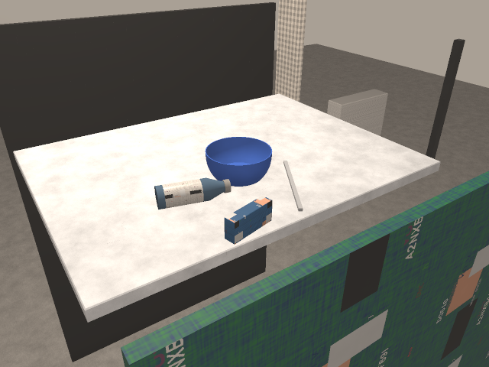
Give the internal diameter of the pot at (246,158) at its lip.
About 157 mm

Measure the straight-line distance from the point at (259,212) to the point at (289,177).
About 221 mm

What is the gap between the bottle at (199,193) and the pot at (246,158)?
About 13 mm

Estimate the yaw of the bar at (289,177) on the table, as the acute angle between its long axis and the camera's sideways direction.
About 87 degrees

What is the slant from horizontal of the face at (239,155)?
About 64 degrees

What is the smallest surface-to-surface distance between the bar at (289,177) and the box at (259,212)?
About 69 mm

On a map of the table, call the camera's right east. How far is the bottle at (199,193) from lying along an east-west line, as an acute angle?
About 19 degrees

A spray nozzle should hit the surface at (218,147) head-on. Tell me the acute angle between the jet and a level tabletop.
About 6 degrees

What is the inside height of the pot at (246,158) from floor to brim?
About 63 mm

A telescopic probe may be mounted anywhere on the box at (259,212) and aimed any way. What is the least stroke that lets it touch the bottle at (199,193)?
About 94 mm

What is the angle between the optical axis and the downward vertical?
About 60 degrees

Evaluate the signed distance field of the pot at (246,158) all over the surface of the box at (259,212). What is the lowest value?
About 107 mm

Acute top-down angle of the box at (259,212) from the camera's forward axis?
About 43 degrees

